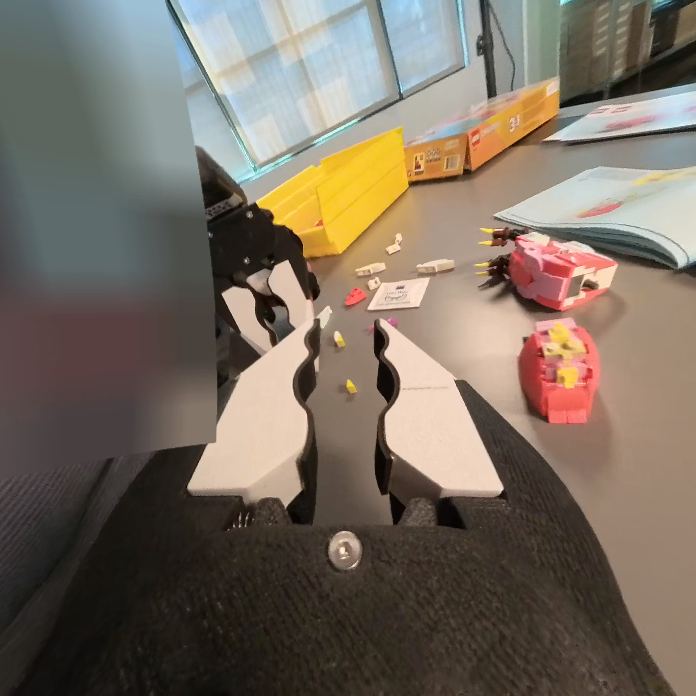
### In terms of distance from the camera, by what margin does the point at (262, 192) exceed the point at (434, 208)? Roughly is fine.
228 cm

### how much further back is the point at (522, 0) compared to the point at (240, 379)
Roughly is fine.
222 cm

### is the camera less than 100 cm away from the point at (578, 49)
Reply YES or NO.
NO

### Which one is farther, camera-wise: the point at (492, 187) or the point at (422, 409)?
the point at (492, 187)

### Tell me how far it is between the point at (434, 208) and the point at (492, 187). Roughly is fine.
8 cm

